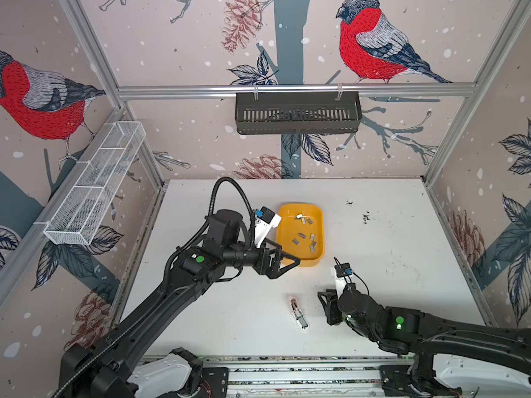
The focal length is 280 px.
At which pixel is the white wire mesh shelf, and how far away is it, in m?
(74, 221), 0.710 m
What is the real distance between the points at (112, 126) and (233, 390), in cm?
86.2
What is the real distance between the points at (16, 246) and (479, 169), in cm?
128.2
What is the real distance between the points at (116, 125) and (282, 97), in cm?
54.7
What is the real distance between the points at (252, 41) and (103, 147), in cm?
55.2
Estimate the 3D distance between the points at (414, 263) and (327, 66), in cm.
72.3
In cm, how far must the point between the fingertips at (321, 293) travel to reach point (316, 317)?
11.6
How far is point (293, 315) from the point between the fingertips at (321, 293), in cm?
12.6
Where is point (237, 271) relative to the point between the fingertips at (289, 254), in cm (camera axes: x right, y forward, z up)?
-12.5, -5.8, -3.0
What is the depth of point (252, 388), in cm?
74.8
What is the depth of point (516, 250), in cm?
79.0
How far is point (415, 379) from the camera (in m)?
0.667
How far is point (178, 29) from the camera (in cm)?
81.9
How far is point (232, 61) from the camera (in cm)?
90.1
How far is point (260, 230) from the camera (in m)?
0.658
